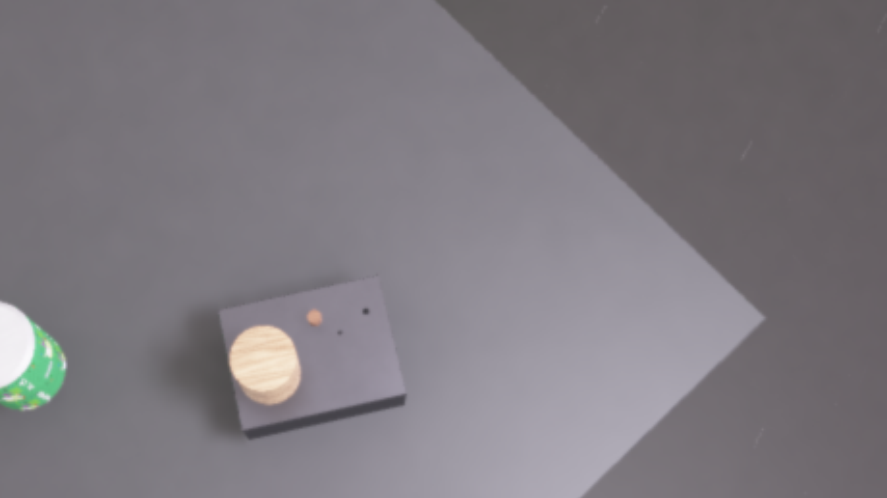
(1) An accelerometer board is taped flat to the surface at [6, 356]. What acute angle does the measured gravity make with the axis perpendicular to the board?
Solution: 0 deg
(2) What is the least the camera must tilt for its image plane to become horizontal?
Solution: 18 deg
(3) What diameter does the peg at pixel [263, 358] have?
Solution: 5.3 centimeters
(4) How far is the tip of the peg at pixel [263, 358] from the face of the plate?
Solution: 6.4 centimeters
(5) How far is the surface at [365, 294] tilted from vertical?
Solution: 90 deg
